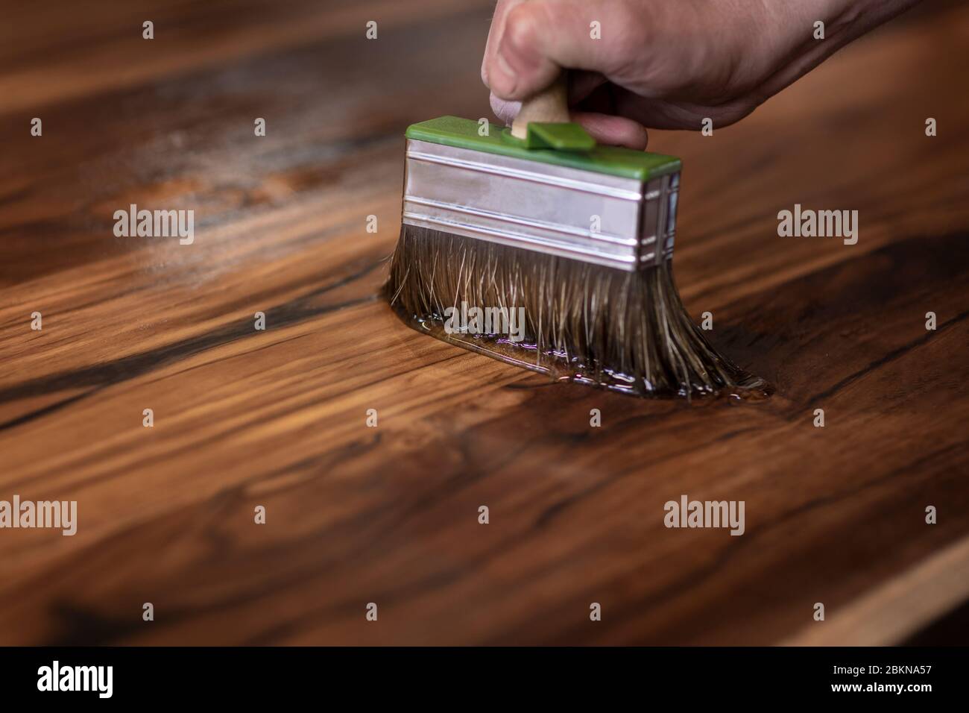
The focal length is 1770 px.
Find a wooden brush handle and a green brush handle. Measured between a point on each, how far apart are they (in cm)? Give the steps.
Wooden brush handle: at (543, 108), depth: about 60.3 cm
Green brush handle: at (543, 149), depth: about 58.8 cm
Offset across the image: about 1.6 cm
Depth offset = 60.3 - 58.8 = 1.5 cm
Straight-line distance = sqrt(offset across the image^2 + depth offset^2) = sqrt(1.6^2 + 1.5^2) = 2.2 cm
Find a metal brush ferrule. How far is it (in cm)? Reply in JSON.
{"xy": [541, 205], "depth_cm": 59.2}
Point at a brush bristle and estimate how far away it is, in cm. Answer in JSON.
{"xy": [568, 312], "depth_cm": 60.0}
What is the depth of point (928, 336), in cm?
61.5
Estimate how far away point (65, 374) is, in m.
0.584
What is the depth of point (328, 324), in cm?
62.6
